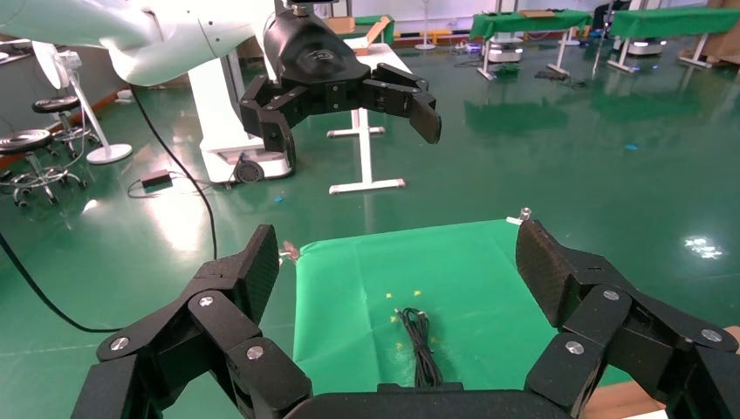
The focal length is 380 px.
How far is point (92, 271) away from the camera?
5.485ft

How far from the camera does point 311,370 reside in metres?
0.663

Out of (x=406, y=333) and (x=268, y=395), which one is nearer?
(x=268, y=395)

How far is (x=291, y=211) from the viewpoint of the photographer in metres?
2.011

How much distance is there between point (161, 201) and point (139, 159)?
69.2cm

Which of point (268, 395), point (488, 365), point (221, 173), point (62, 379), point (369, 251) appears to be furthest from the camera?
point (221, 173)

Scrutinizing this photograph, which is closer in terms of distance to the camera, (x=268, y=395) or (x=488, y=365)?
(x=268, y=395)

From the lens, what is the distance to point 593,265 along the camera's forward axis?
4.46 inches

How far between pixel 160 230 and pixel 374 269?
1.504 meters

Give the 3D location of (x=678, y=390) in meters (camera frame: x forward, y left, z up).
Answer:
(0.087, -0.071, -0.041)

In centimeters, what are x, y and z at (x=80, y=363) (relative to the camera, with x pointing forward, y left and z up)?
(130.1, 100.7, -51.7)

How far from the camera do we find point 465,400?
6.6cm

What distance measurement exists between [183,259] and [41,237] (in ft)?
2.691

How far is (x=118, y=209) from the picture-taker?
2.084m

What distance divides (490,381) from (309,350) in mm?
320

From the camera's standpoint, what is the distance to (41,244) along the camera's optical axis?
6.041ft

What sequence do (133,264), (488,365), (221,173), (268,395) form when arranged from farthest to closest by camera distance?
(221,173) > (133,264) > (488,365) > (268,395)

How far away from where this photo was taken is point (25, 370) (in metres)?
1.283

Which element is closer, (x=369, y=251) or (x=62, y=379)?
(x=369, y=251)

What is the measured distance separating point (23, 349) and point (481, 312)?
1.605m

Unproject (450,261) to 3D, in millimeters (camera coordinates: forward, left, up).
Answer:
(885, -182, -111)

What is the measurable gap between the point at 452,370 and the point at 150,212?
6.437ft

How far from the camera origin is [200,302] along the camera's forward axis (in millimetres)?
99
